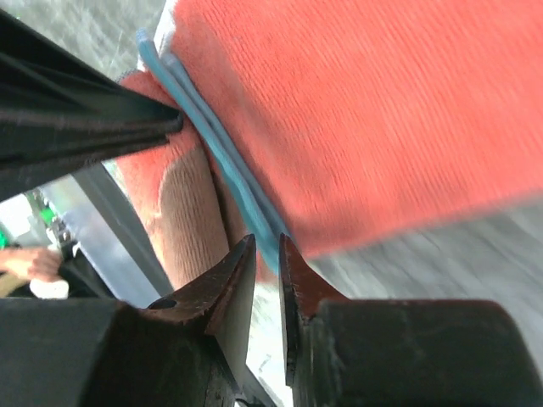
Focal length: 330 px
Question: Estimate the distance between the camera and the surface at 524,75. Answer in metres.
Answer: I'd estimate 0.076 m.

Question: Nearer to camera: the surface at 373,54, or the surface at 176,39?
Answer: Going with the surface at 373,54.

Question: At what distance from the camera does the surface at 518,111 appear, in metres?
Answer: About 0.080 m from the camera.

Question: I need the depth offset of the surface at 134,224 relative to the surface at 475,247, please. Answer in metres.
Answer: Around 0.253 m deeper.

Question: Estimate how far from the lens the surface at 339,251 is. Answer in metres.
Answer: I'd estimate 0.155 m.

